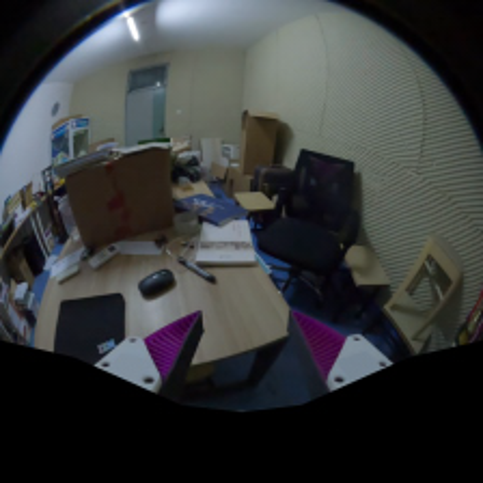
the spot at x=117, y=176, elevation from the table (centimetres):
24.2
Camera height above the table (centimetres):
37.3
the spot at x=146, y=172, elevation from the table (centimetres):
23.0
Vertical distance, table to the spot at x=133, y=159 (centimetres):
28.7
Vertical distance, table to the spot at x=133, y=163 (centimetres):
27.4
